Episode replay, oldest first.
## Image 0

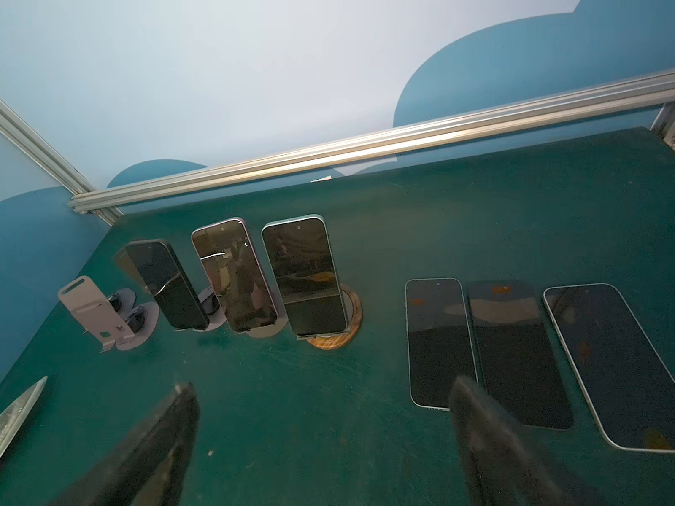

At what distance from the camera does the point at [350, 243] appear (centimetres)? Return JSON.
{"result_cm": 48.7}
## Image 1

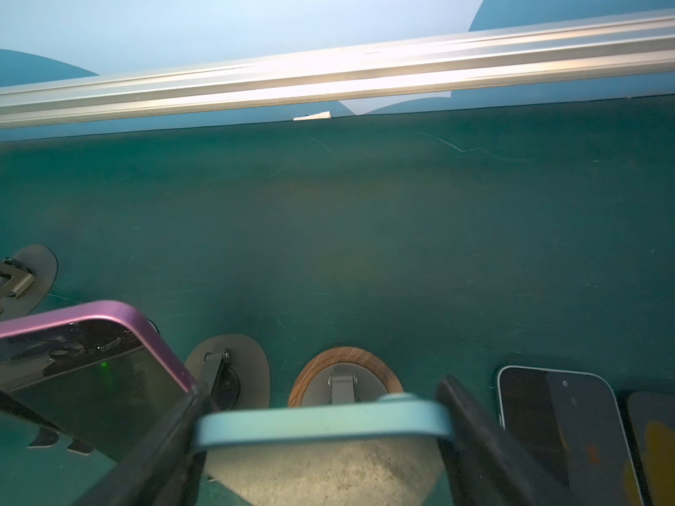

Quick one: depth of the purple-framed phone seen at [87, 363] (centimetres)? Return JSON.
{"result_cm": 11.2}
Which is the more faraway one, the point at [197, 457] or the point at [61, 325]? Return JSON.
{"result": "point at [61, 325]"}
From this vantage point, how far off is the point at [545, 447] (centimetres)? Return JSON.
{"result_cm": 20.7}
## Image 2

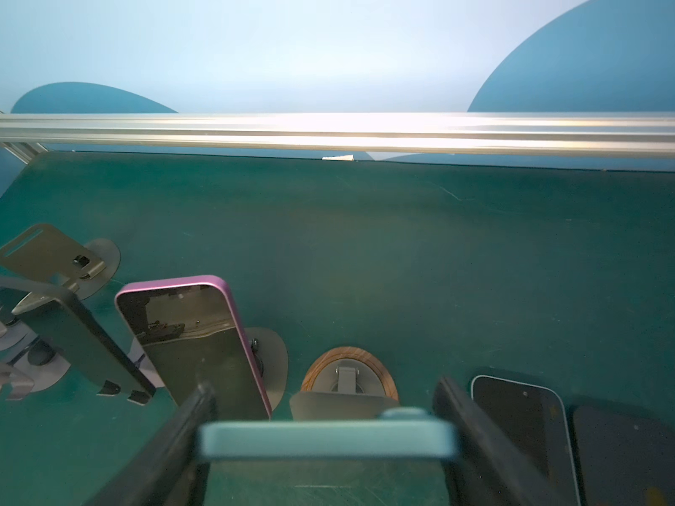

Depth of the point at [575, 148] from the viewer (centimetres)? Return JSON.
{"result_cm": 30.4}
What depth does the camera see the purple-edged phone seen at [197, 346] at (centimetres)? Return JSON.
{"result_cm": 19.1}
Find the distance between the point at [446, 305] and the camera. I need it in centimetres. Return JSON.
{"result_cm": 31.6}
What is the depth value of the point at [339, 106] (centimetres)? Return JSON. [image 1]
{"result_cm": 33.6}
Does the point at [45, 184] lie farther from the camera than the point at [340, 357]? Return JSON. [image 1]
{"result": true}
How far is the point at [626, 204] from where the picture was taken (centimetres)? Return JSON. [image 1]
{"result_cm": 26.5}
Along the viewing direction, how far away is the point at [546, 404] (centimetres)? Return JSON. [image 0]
{"result_cm": 30.5}
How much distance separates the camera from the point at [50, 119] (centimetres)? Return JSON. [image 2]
{"result_cm": 39.3}
